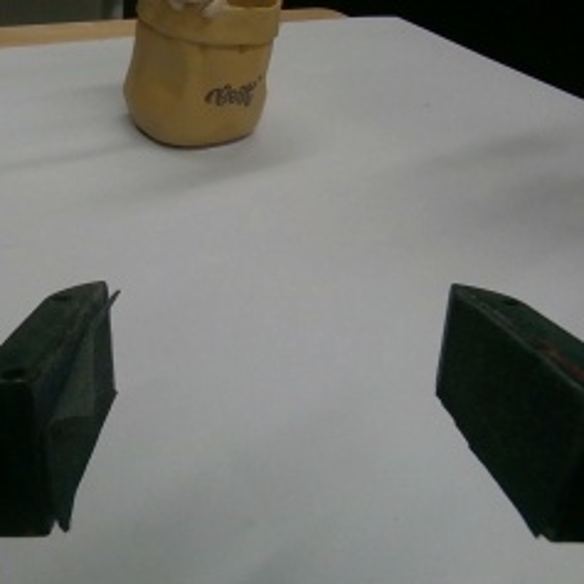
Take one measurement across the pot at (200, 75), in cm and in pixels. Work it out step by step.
Real span: about 8.0 cm
Edge pixels: (126, 73), (267, 73)
Span in the image = 267 - 126 = 141 px
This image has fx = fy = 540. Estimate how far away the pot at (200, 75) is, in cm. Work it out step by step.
Depth = focal length * real span / span in the image = 540 * 8.0 / 141 = 30.6 cm
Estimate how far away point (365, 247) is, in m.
0.27
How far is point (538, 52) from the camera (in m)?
0.64
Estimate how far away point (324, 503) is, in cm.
16.7
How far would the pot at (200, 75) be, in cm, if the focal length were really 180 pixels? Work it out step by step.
Depth = focal length * real span / span in the image = 180 * 8.0 / 141 = 10.2 cm
